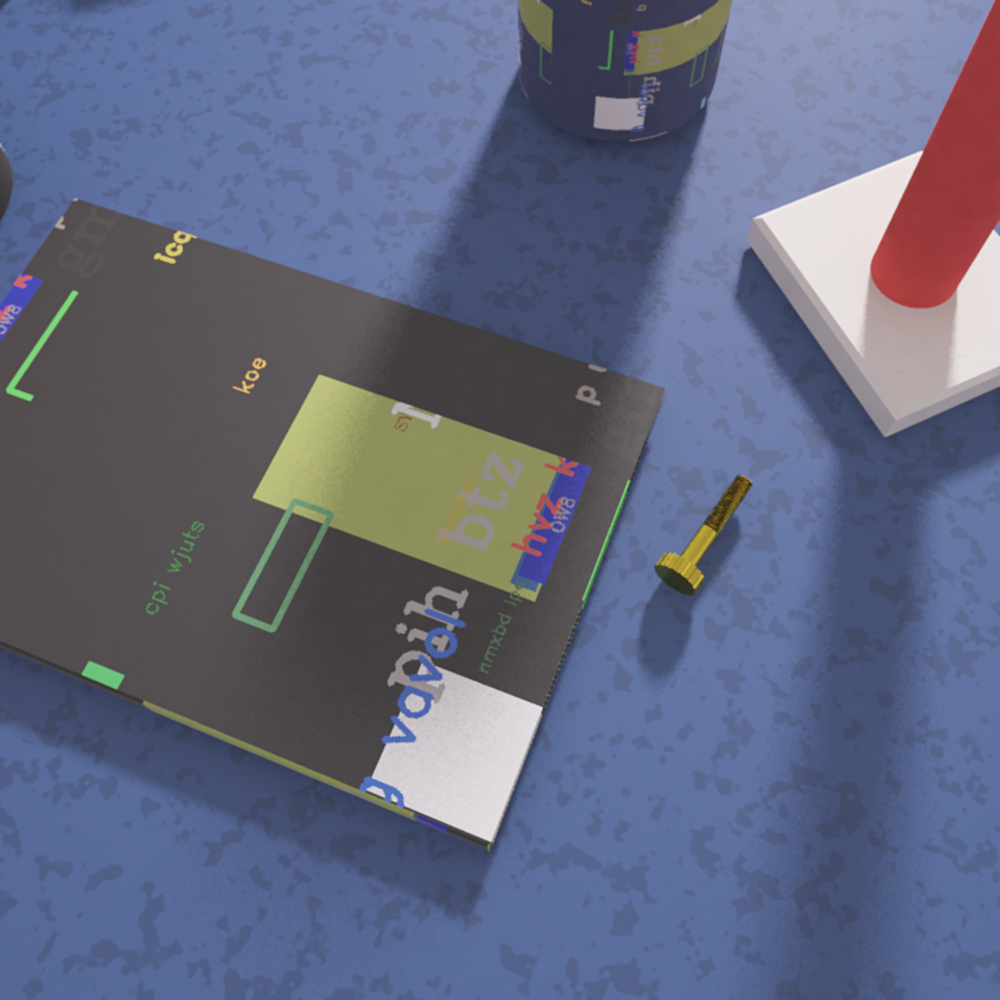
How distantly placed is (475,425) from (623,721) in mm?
101

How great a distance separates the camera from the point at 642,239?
36.7 cm

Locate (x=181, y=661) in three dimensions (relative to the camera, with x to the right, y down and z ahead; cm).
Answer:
(-9.1, 4.6, 29.9)

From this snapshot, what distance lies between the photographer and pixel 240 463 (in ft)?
1.065

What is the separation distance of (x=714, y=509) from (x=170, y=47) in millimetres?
284

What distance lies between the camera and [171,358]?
34.1 cm

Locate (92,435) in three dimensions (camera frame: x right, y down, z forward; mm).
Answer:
(-129, -20, 330)

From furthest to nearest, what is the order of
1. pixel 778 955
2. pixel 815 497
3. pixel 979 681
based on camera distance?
pixel 815 497
pixel 979 681
pixel 778 955

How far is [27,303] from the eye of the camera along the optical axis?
352mm

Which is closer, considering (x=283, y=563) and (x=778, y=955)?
(x=778, y=955)

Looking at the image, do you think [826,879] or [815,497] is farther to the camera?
[815,497]

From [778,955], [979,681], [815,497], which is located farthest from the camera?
[815,497]

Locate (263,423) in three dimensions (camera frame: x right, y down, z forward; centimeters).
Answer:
(-7.5, -2.4, 33.0)

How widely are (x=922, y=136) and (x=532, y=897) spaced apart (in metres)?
0.300

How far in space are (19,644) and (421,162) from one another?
216mm

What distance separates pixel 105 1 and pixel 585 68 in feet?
0.691

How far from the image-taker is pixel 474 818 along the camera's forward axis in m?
0.278

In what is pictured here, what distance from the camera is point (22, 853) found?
11.28 inches

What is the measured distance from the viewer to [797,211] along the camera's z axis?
35.2 cm

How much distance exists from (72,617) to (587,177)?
23.1 centimetres

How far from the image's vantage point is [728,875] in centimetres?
27.9

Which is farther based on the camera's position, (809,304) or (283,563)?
(809,304)

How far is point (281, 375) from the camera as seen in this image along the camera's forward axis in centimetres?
33.7
